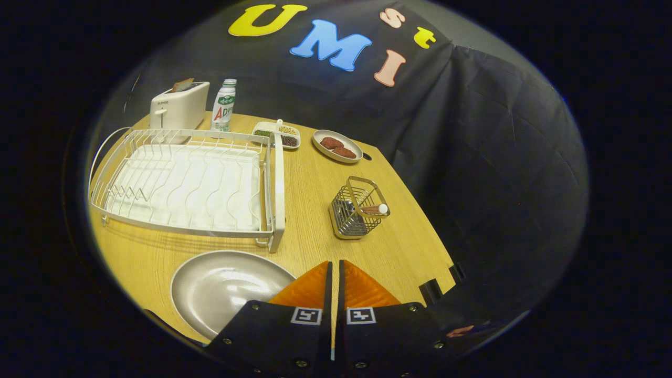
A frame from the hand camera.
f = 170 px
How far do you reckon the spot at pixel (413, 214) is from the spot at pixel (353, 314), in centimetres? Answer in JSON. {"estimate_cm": 52.9}
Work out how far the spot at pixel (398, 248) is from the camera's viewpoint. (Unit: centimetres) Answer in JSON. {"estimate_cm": 38.1}
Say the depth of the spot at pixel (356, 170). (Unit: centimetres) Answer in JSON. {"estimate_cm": 58.3}
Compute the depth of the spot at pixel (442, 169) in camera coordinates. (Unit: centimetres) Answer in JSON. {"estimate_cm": 88.3}
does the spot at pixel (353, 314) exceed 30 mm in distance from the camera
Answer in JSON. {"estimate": true}
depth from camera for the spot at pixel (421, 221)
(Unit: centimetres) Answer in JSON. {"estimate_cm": 52.1}
